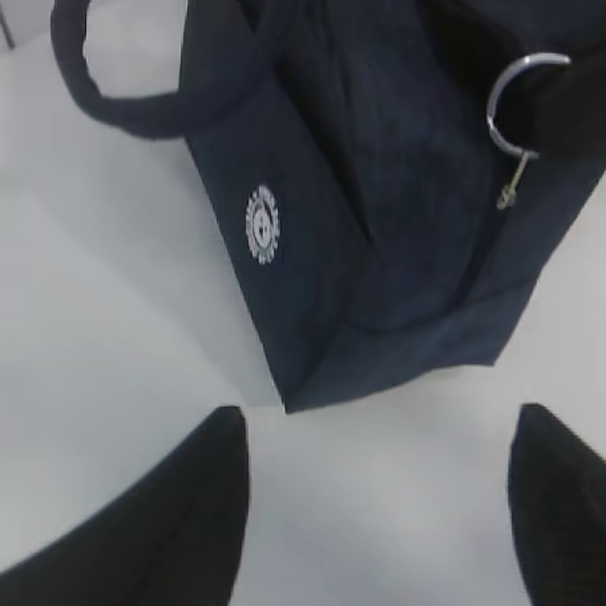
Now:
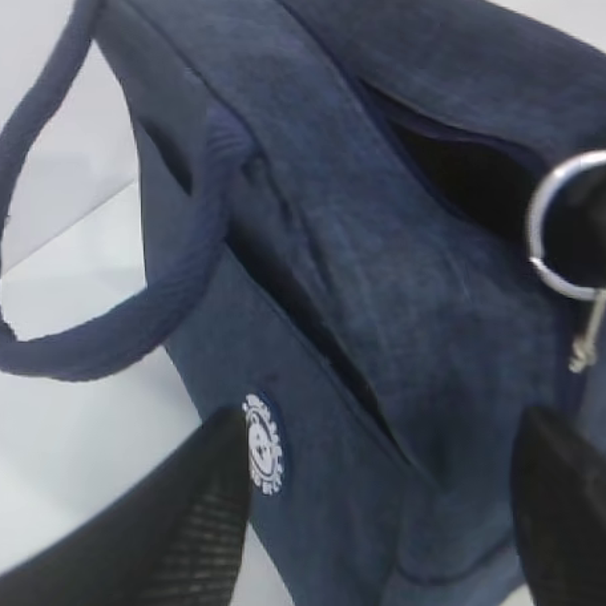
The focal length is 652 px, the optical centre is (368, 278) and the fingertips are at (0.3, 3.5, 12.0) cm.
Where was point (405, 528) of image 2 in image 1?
[360, 292]
